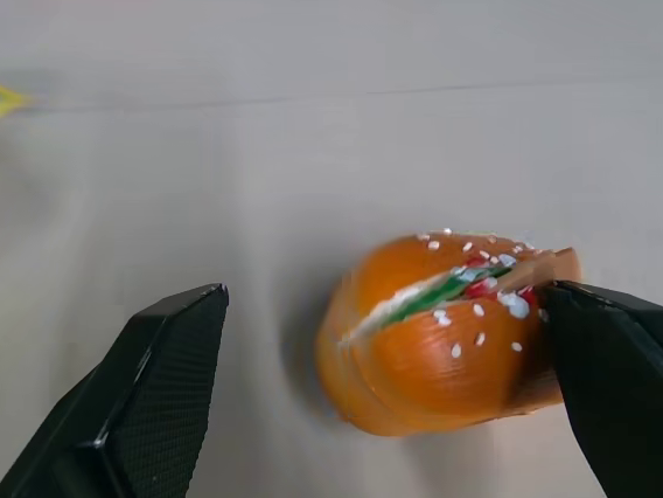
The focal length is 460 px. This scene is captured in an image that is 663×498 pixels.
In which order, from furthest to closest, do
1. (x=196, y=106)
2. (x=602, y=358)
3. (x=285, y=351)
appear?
1. (x=196, y=106)
2. (x=285, y=351)
3. (x=602, y=358)

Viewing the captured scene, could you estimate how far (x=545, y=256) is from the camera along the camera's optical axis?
10.0 centimetres

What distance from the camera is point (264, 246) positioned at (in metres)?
0.159

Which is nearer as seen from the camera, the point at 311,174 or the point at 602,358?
the point at 602,358

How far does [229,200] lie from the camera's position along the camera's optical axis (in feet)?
0.563

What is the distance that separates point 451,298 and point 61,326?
113 millimetres

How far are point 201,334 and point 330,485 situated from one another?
0.183ft

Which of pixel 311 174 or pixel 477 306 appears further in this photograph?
pixel 311 174

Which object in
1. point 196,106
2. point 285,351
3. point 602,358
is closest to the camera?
point 602,358

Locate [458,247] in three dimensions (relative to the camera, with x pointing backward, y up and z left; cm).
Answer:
(-10.0, 0.0, -2.8)

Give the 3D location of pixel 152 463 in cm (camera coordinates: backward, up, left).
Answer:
(-6.6, -3.1, 2.6)

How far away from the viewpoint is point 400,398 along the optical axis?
0.091 m

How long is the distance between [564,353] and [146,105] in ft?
0.624

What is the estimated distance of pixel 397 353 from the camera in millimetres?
87

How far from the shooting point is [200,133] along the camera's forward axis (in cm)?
19.3

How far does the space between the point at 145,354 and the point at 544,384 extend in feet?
0.246

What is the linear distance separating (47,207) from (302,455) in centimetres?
12.3

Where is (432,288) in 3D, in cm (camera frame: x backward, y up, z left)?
(-9.0, -0.8, -2.0)

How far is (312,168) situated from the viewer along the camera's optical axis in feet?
0.610

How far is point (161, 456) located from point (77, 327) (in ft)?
0.271

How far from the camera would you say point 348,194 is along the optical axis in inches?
7.01

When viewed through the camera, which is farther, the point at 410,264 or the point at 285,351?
the point at 285,351

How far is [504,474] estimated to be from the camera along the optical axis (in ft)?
0.383
